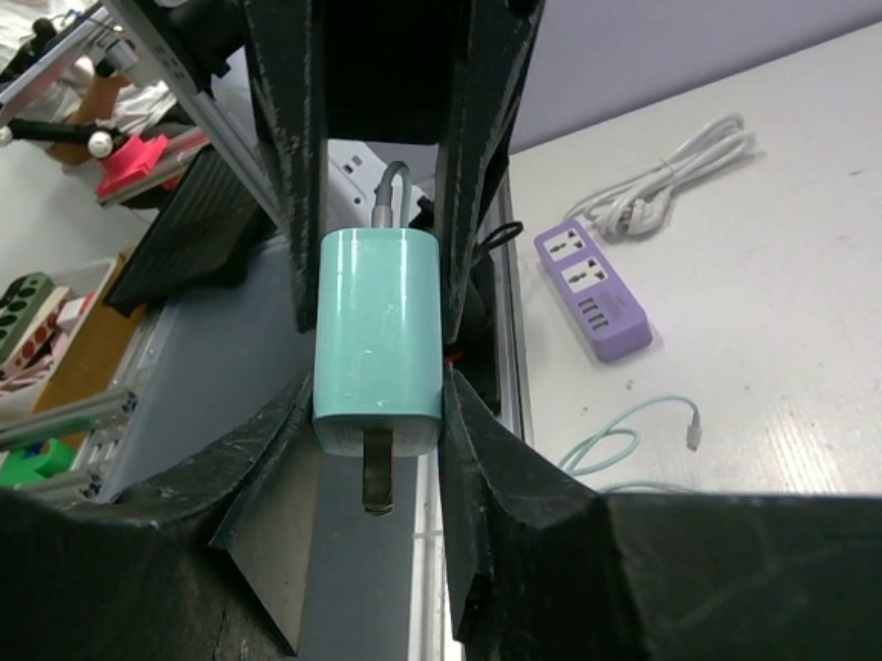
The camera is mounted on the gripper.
Prompt: Relative to the power strip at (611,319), is the camera's pointing error a leftward one?
Response: yes

Prompt: The arm must reach the power strip, starting from the teal plug; which direction across the image is that, left or right?
Response: right

Prompt: If a portrait-mode effect kept the foreground crisp and blurred the background, which of the teal plug or the power strip would end up sharper?
Response: the teal plug

